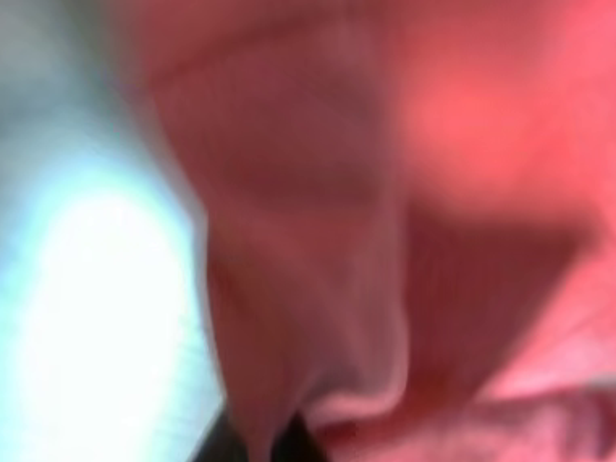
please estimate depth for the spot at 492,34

Maybe 5.3 in.

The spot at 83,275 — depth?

It's 5.5 in away.

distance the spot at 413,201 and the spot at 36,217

About 4.0 in, straight-line.

